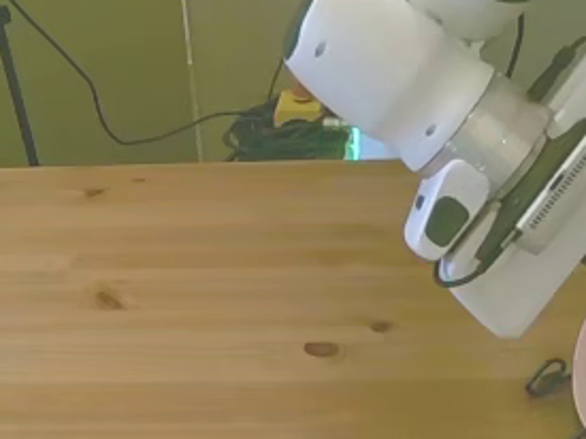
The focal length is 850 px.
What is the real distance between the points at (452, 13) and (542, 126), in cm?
9.4
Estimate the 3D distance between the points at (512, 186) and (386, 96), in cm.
10.2
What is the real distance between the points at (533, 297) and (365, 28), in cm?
21.1
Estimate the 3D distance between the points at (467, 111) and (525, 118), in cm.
3.6
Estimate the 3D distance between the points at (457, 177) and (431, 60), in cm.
7.6
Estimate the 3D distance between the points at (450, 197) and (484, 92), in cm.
6.9
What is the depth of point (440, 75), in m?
0.54
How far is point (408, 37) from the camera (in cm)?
53.3
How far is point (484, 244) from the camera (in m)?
0.56
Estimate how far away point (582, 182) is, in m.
0.56
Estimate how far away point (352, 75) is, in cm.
53.5
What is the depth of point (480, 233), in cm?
55.4
